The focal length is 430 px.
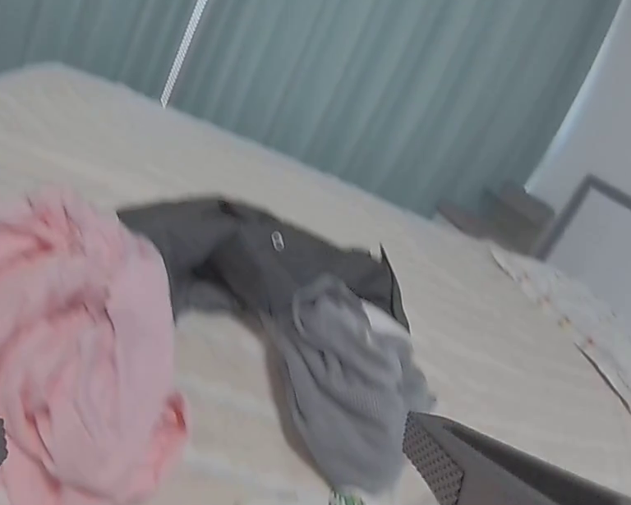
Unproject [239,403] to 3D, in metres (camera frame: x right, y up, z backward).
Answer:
(-0.065, -0.139, -0.377)

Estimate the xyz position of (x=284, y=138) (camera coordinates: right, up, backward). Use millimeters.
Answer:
(-108, 430, -1583)

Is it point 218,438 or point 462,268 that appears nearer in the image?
point 218,438

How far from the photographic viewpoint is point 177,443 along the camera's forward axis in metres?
0.24

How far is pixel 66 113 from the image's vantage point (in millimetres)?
738

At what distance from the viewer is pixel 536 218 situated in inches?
72.10

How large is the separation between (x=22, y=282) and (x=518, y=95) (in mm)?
1989

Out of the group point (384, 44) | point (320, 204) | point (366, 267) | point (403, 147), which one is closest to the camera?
point (366, 267)

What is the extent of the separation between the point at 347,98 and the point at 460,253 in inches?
27.48

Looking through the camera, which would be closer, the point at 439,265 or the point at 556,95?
the point at 439,265

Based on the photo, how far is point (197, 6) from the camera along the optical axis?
126.4 centimetres

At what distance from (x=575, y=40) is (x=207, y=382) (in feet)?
6.84

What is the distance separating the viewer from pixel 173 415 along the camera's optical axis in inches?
9.32

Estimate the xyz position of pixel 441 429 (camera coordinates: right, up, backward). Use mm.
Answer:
(29, -39, -93)

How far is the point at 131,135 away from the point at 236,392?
642 millimetres

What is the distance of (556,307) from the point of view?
1.23 metres

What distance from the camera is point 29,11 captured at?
109.4 cm

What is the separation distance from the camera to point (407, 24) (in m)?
1.49

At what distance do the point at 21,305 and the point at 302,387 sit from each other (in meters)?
0.24

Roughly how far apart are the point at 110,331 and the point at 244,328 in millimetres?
245

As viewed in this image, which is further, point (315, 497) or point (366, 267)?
point (366, 267)

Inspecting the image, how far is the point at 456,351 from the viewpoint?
709mm

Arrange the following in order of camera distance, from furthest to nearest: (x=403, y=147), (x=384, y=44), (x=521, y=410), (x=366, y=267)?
(x=403, y=147)
(x=384, y=44)
(x=521, y=410)
(x=366, y=267)
